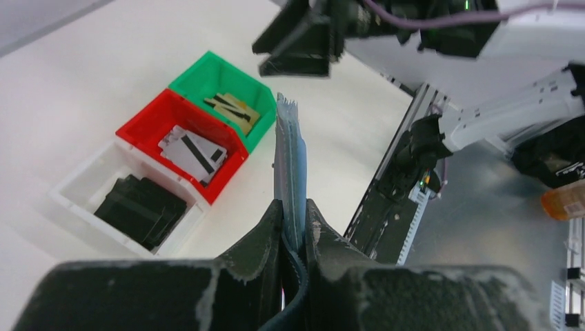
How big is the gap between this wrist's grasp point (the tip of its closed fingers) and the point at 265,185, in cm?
42.6

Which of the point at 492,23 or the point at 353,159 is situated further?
the point at 353,159

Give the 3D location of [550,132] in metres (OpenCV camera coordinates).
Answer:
(0.656, -0.087, 0.764)

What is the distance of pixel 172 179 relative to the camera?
0.452m

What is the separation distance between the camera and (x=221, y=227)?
0.514m

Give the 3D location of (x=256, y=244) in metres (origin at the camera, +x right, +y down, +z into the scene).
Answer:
(-0.012, 0.023, 0.089)

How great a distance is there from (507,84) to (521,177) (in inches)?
9.98

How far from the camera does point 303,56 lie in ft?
1.100

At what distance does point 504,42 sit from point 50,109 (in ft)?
2.310

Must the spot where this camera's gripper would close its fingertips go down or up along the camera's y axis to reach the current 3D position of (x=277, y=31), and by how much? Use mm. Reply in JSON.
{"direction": "up", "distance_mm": 193}

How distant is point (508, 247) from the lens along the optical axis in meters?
0.674

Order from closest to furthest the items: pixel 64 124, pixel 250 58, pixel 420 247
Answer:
1. pixel 64 124
2. pixel 420 247
3. pixel 250 58

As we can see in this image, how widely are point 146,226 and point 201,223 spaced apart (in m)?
0.085

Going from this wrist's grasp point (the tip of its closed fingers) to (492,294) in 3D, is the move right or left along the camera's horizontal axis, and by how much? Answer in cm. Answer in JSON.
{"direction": "right", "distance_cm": 2.3}

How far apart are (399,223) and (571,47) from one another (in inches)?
15.24

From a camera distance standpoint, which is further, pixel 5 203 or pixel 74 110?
pixel 74 110

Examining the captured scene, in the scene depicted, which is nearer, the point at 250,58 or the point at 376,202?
the point at 376,202

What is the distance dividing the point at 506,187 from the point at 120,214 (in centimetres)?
86.2

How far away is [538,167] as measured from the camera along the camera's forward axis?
0.768 m

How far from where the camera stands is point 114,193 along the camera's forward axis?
46.9cm

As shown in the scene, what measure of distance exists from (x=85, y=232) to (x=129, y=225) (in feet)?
0.227

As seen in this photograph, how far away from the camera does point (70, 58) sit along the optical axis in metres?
0.572

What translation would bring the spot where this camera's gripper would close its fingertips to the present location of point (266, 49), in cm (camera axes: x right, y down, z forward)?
(-3.8, -17.2, 24.3)

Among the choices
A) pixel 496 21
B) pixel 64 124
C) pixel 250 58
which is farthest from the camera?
pixel 250 58

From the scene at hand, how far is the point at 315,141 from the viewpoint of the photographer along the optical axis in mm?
651

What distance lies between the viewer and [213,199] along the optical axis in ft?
1.629

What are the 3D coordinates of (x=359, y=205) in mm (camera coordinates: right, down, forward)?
(127, 81, 612)
